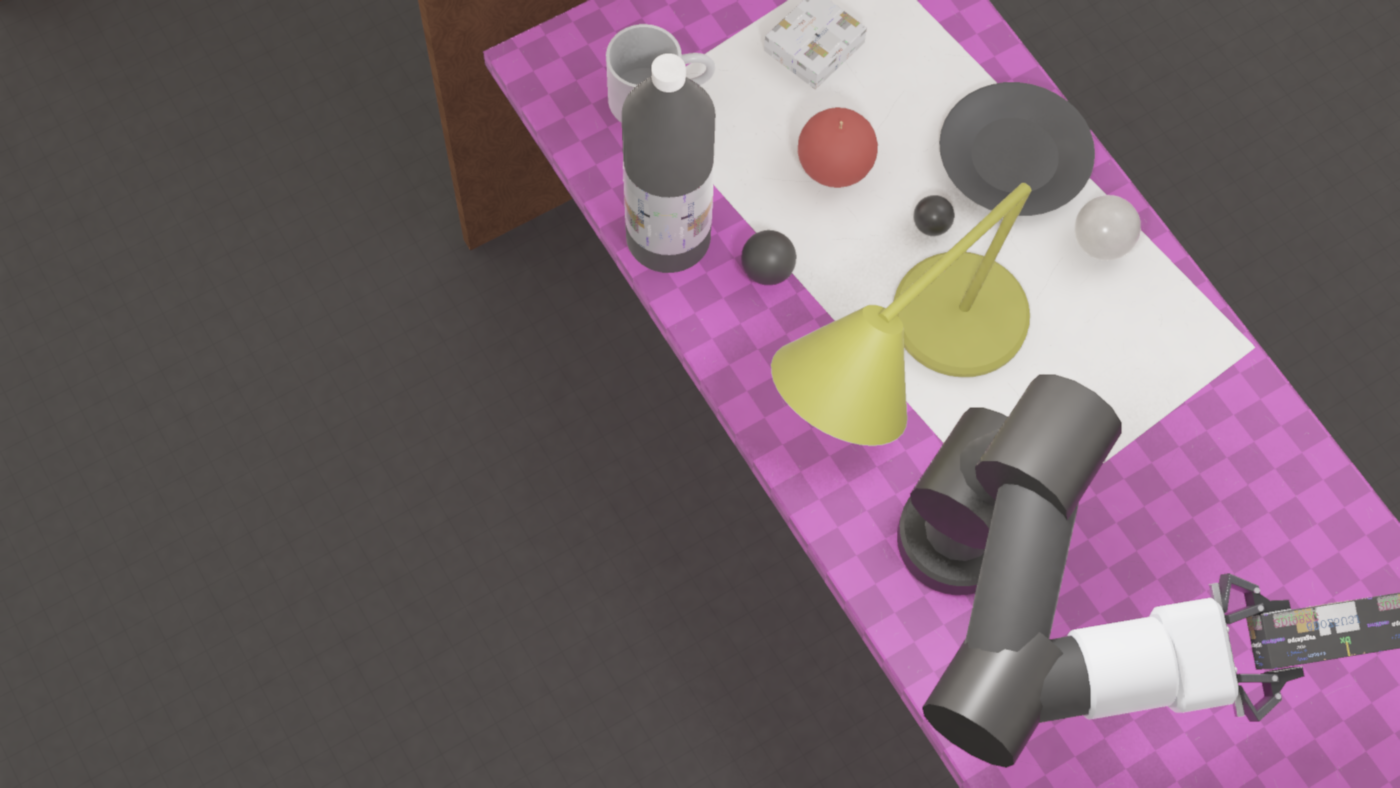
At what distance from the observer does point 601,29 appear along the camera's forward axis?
221.3 centimetres

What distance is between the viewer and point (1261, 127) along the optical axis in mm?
2943

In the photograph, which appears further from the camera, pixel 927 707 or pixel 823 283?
pixel 823 283

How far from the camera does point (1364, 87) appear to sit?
9.757 ft

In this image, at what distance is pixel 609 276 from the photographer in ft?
9.281

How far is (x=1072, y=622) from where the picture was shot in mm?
1944

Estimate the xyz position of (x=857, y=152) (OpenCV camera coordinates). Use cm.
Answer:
(16.0, -24.6, 207.5)

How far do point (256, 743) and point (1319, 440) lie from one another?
1.341 meters

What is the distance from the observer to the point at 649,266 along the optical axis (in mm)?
2088

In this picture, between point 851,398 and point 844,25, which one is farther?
point 844,25

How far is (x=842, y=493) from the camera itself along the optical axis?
199.5cm

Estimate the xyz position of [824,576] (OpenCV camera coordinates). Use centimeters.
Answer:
(12.1, 17.7, 197.7)

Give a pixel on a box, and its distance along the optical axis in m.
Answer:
(815, 40), 2.175 m

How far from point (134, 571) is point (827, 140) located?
3.747 ft

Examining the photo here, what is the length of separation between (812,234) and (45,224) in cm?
126.9

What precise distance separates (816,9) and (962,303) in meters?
0.377

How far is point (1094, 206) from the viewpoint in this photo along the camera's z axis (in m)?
2.062

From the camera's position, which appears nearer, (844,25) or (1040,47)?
(844,25)
